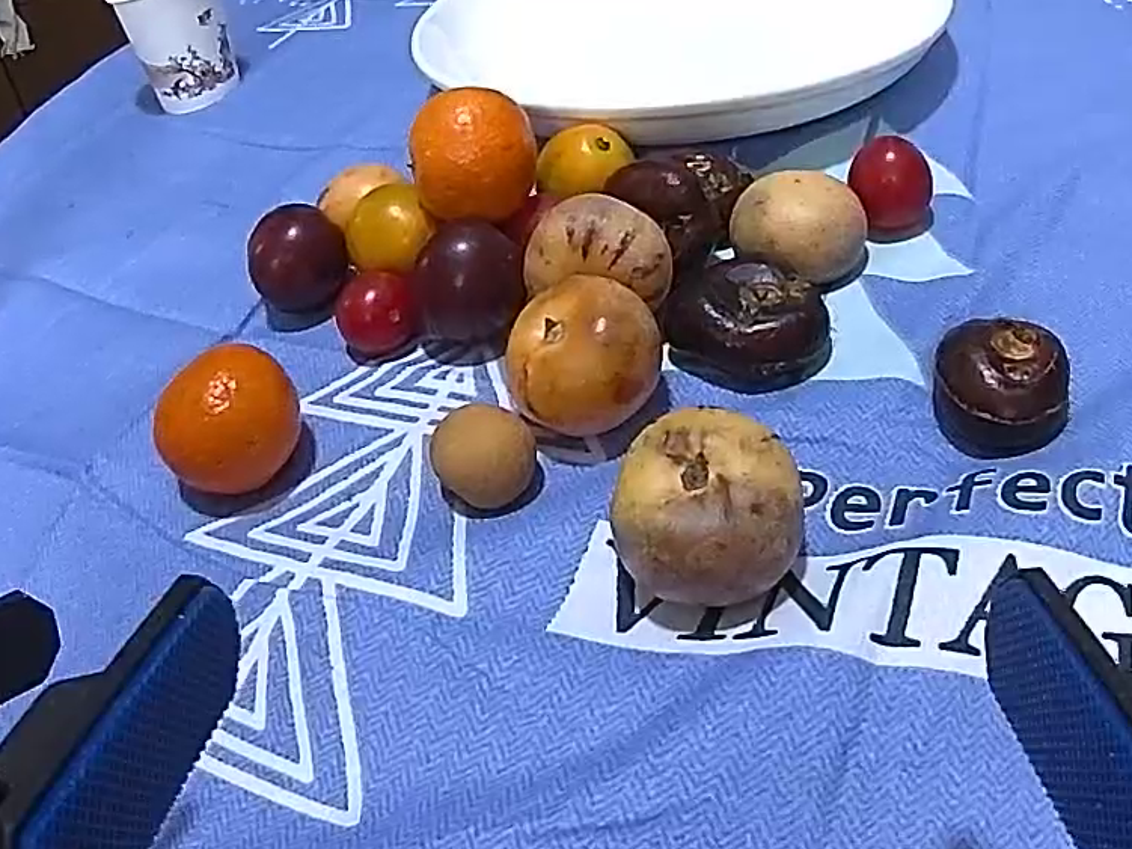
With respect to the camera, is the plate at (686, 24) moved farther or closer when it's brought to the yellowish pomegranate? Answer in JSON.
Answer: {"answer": "closer"}
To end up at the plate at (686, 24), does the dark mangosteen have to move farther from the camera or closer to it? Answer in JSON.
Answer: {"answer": "farther"}
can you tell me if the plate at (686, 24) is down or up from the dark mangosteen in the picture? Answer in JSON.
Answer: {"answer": "up"}
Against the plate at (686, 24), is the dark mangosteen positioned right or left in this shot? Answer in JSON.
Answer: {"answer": "right"}
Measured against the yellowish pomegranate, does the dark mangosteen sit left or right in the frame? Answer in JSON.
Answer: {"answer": "right"}
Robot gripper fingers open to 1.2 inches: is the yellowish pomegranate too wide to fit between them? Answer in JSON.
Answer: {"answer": true}
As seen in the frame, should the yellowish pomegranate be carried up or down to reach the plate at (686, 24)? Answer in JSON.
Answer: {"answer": "up"}
